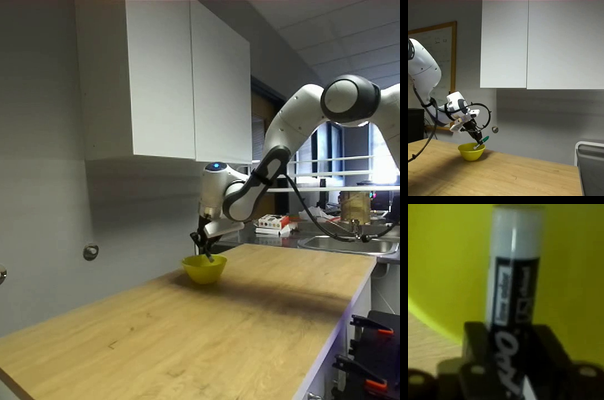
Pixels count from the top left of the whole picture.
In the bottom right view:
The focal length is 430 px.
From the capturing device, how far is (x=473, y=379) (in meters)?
0.12

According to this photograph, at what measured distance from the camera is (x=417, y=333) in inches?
12.38

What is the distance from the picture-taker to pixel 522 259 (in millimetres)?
155

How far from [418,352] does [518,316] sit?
19.0 centimetres

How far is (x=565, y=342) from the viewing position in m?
0.21

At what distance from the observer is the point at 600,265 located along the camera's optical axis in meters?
0.22

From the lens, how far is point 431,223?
7.34 inches

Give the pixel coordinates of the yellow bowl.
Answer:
(417, 253)

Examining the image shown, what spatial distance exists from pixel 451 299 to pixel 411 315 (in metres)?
0.11

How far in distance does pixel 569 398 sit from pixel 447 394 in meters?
0.03

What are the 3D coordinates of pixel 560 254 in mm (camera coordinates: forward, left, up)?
(225, -26, 24)

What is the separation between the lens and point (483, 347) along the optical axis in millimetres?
146

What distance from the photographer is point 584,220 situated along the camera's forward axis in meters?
0.23

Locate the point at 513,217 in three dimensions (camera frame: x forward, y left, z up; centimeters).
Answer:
(15.1, -0.2, 2.9)

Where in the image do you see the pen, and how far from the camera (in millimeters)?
[516, 247], 153 millimeters

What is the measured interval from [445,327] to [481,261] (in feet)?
0.13
